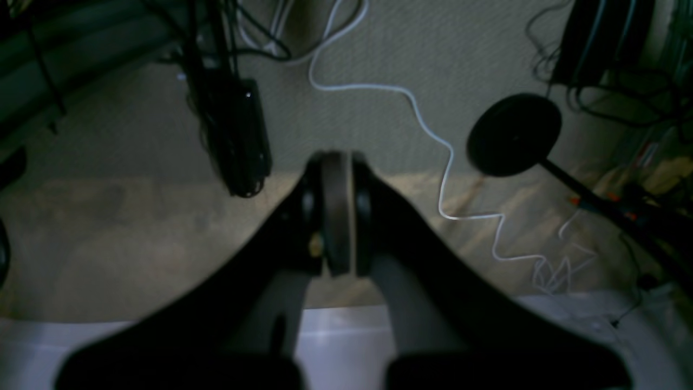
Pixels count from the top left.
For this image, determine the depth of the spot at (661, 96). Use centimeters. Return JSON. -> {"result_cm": 69.8}
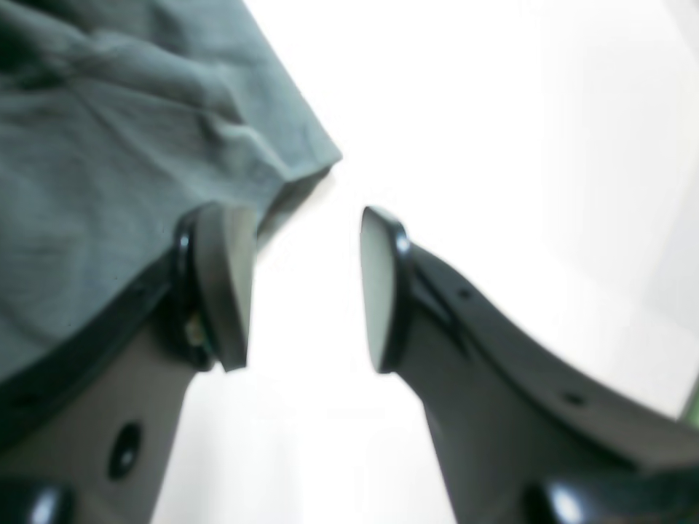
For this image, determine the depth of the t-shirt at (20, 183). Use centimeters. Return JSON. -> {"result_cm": 15.2}
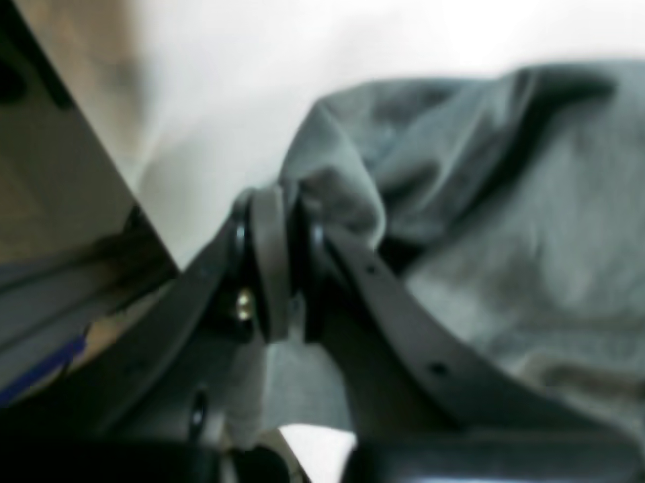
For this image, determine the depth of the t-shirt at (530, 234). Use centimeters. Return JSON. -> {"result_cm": 16.5}
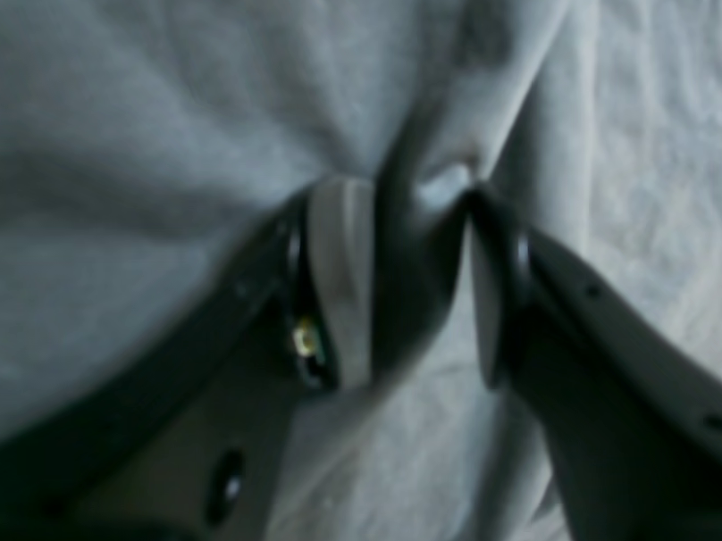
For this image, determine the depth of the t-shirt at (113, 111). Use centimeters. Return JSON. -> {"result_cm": 8.9}
